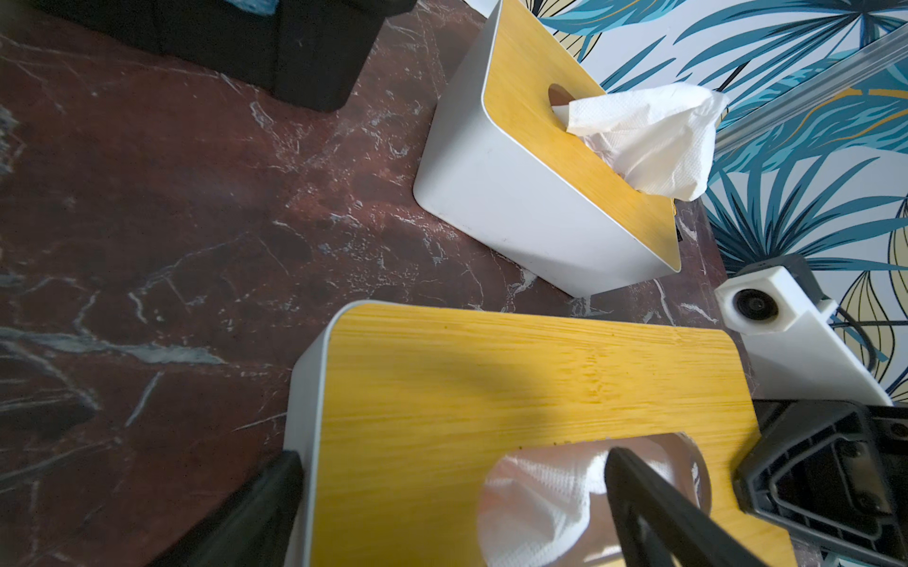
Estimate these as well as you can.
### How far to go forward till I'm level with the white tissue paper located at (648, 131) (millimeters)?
167 mm.

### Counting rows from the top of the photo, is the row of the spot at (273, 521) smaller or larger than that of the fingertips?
Larger.

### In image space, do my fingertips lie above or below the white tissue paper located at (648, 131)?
Below.

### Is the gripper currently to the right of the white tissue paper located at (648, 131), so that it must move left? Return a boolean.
False

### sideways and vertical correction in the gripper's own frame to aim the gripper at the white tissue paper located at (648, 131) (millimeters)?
129 mm right, then 77 mm up.

